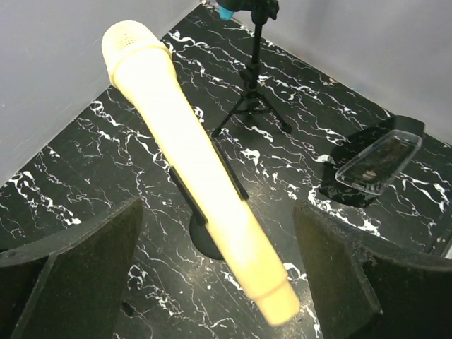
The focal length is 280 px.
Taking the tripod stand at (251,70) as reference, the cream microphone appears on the left side in the photo.
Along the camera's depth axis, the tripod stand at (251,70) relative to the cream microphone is farther.
